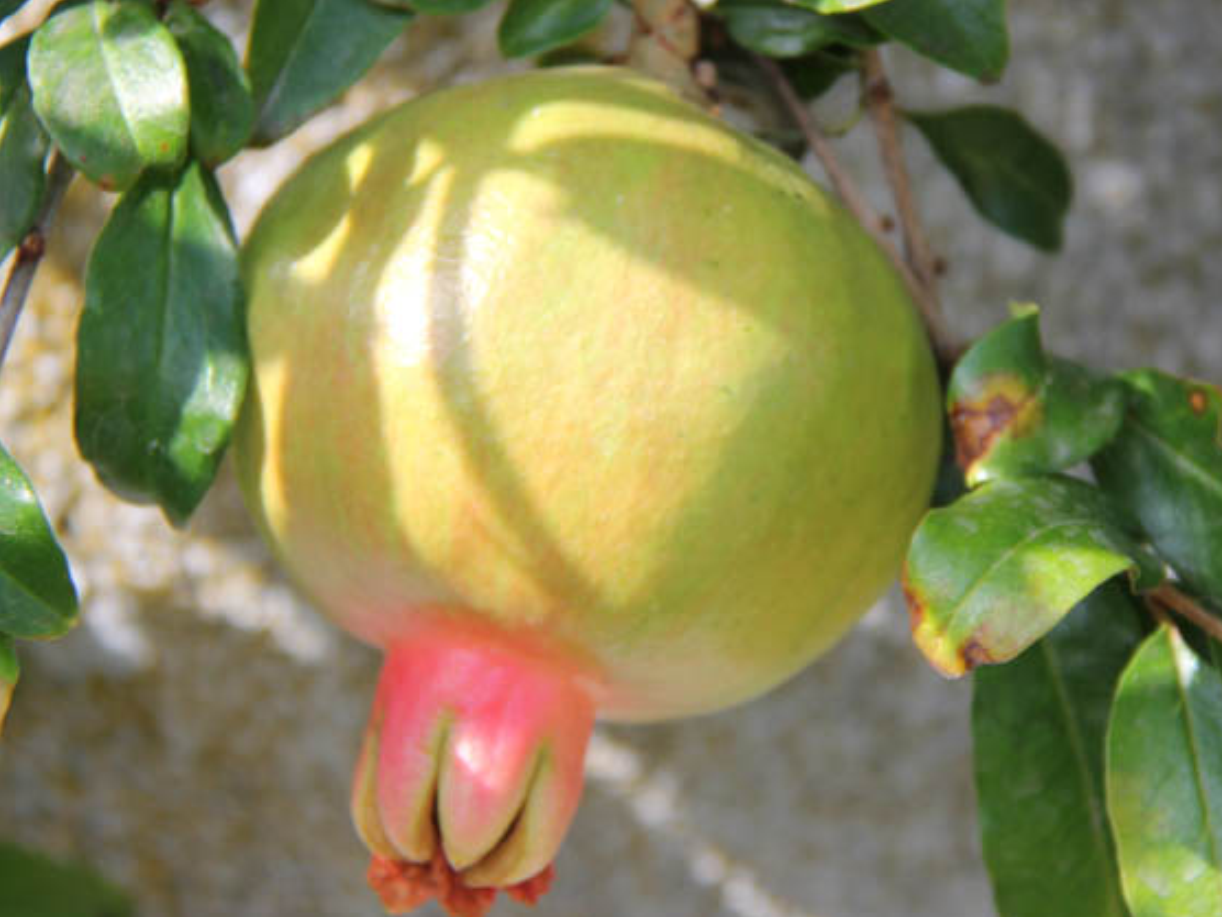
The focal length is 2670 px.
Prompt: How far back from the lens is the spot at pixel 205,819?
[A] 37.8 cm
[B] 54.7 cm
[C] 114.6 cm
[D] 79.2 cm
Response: A

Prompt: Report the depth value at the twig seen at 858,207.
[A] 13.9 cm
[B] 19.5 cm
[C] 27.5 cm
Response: C

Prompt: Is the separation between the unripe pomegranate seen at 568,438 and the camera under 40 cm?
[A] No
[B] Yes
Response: B

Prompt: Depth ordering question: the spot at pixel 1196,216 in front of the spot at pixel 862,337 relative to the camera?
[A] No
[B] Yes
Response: A

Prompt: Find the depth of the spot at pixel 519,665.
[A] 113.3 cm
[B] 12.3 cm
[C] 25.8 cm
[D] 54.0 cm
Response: C

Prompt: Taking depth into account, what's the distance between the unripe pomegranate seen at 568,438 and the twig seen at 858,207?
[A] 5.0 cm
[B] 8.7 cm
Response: A

